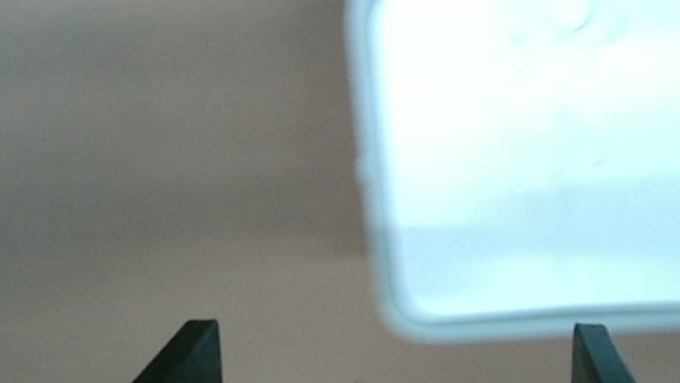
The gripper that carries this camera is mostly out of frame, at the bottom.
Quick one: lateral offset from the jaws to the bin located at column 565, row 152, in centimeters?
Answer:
5.7 centimeters to the right
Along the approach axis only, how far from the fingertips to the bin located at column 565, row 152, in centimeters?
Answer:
7.5 centimeters
